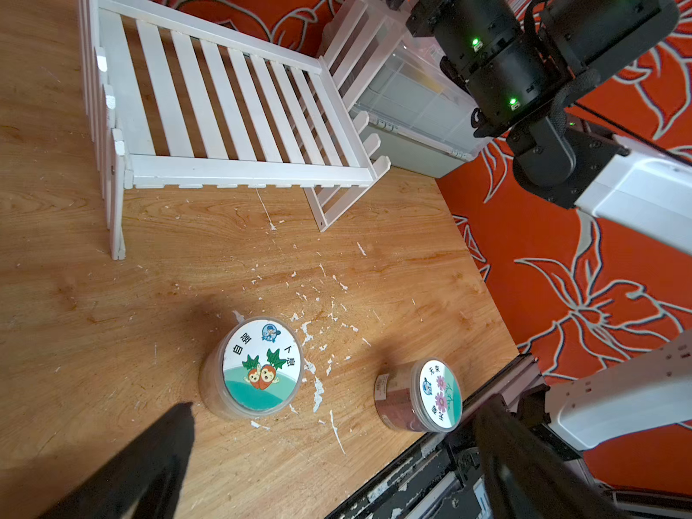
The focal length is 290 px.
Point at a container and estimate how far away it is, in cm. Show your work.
Location: (251, 372)
Edges: (221, 341), (286, 406)
Span in the image = √((286 - 221)² + (406 - 341)²) = 92 px
True span ≈ 8.1 cm
Distance from the camera = focal length · true span / span in the image = 290 · 8.1 / 92 = 25.5 cm
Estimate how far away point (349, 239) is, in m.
0.527
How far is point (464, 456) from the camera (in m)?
0.460
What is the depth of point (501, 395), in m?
0.575
